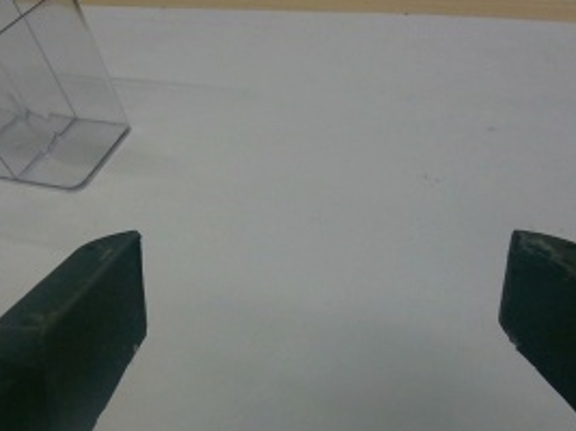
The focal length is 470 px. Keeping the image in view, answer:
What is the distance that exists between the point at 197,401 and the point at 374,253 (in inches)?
3.68

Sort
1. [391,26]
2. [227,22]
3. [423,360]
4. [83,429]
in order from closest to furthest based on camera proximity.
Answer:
1. [83,429]
2. [423,360]
3. [391,26]
4. [227,22]

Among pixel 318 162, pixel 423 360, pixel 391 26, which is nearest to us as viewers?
pixel 423 360

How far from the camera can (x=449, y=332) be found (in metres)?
0.174

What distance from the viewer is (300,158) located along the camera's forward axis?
9.77 inches

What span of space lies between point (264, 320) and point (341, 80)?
6.71 inches

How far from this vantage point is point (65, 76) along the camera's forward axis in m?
0.230

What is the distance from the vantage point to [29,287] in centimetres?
20.8

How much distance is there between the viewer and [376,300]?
0.186 metres

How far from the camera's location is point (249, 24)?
35.8cm

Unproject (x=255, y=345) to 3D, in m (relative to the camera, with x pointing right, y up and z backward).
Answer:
(-0.012, -0.050, -0.178)

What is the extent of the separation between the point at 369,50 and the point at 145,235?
0.636ft

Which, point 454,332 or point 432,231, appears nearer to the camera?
point 454,332

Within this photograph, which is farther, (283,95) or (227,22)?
(227,22)

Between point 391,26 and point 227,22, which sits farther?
point 227,22

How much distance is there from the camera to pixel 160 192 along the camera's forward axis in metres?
0.241

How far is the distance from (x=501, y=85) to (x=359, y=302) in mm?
169

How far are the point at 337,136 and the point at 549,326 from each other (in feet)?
0.606

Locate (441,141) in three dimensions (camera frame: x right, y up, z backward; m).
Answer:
(0.080, 0.039, -0.246)

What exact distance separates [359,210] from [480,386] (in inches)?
3.60

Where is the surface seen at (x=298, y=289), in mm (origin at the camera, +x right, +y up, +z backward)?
(4, -31, -193)

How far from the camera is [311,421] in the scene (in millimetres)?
157

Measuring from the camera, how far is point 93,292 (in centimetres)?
7.2
